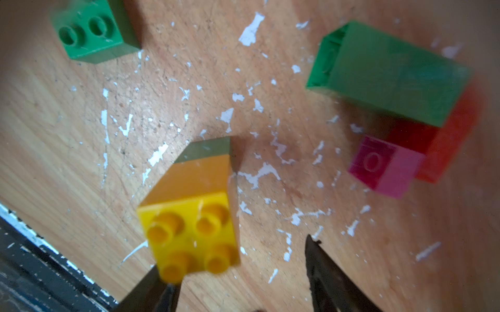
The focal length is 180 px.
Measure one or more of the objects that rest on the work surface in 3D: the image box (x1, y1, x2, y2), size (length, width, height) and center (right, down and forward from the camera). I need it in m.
- magenta toy brick: [349, 136, 425, 198]; [0.030, 0.024, 0.029]; [0.094, 0.005, 0.129] m

